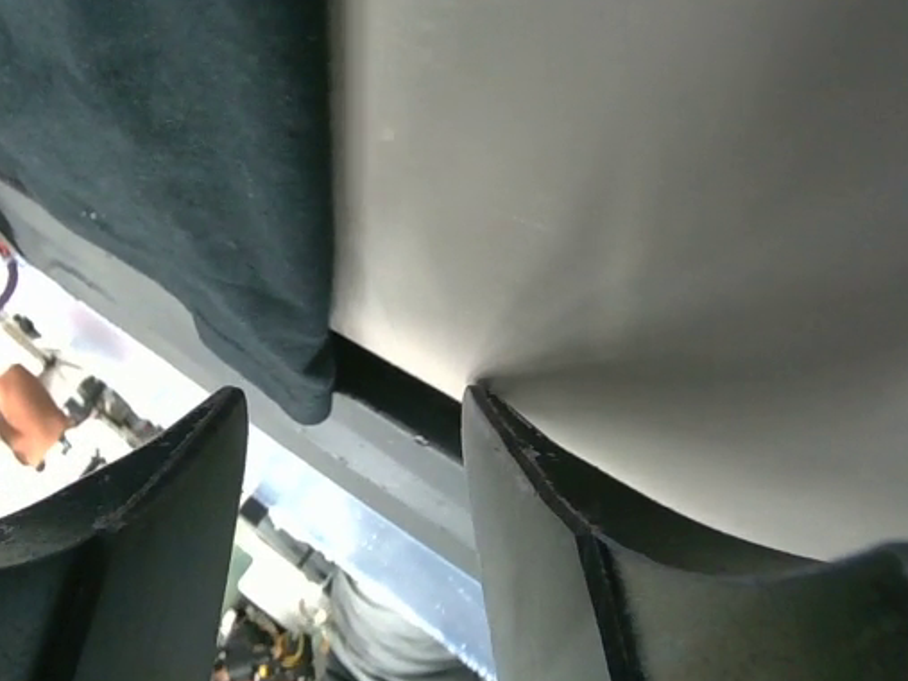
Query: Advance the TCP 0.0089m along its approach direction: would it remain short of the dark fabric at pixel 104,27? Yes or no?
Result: yes
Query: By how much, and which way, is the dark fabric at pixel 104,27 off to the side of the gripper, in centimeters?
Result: 3.7cm left
